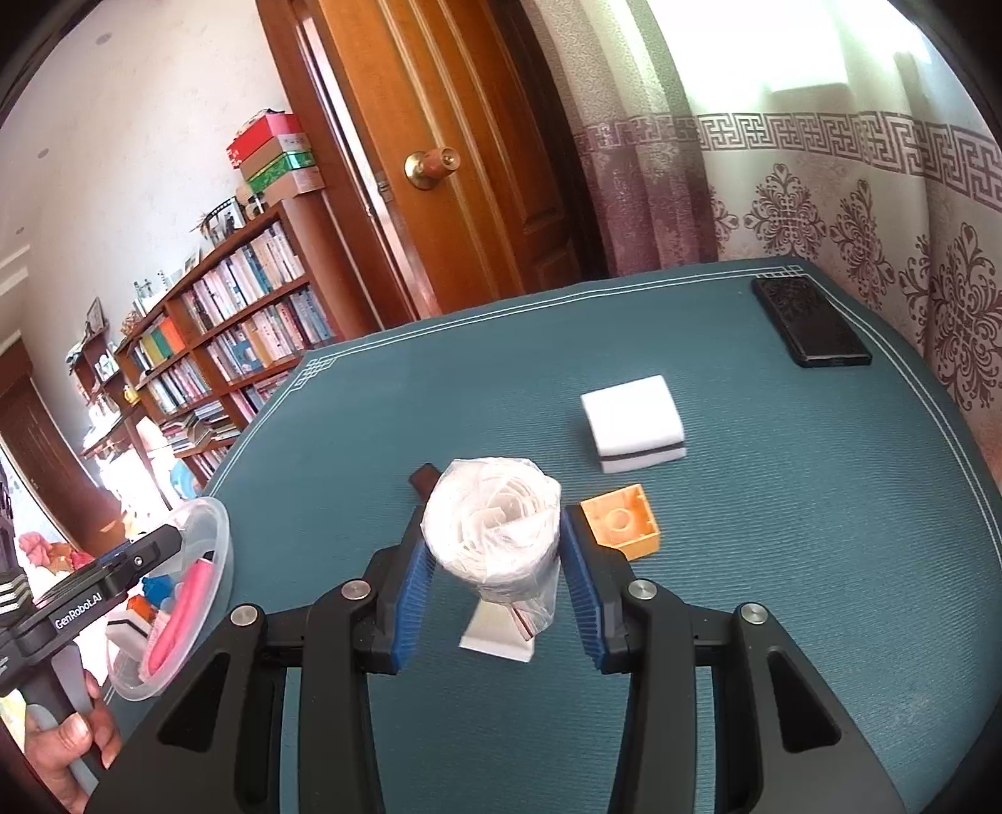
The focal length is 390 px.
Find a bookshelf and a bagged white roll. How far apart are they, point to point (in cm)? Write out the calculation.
Bookshelf: pixel (325, 289), depth ≈ 107.5 cm
Bagged white roll: pixel (492, 513), depth ≈ 9.5 cm
Difference in the image plane ≈ 67.8 cm
Depth difference = 107.5 - 9.5 = 98.0 cm
Distance = √(difference in the image plane² + depth difference²) = √(67.8² + 98.0²) = 119.2 cm
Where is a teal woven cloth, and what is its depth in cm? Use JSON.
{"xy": [812, 513], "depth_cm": 14.7}
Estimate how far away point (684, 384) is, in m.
0.258
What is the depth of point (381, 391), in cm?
40.6
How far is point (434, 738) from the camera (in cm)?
13.1
